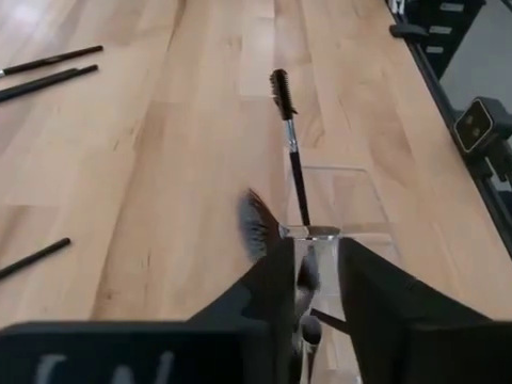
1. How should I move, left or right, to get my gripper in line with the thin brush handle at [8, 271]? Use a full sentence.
Aligning the TCP with the thin brush handle at [8, 271] requires a shift to the left.
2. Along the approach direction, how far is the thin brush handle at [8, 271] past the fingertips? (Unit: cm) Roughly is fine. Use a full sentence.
Only counting the approach direction, the thin brush handle at [8, 271] is forward of the fingertip plane by 11cm.
